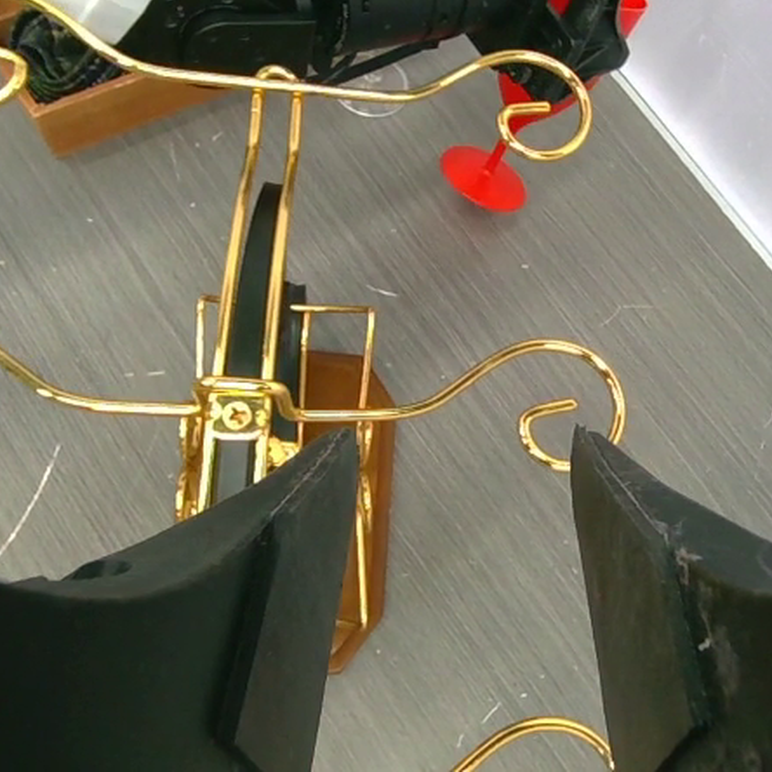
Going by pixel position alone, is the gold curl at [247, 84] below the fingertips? no
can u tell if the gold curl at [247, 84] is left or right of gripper left
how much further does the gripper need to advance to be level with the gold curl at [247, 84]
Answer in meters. 0.163
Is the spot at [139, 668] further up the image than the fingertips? no
